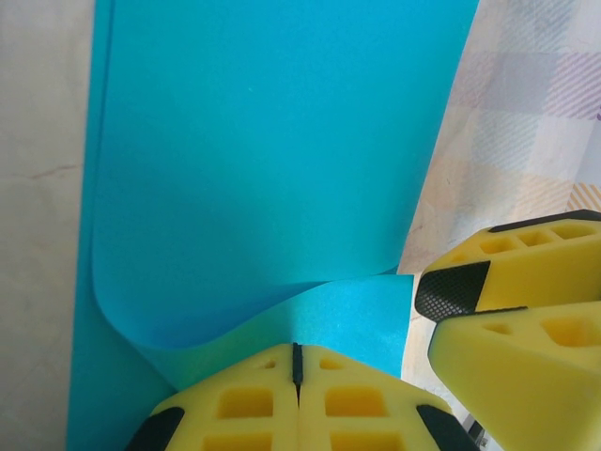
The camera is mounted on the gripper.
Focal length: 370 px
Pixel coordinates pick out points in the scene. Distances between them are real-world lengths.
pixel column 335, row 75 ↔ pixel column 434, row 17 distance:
45 mm
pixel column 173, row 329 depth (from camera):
65 mm
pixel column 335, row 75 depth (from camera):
77 mm
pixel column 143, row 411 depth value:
64 mm
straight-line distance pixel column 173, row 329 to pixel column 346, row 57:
64 mm
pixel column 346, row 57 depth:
78 mm
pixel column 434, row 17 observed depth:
99 mm
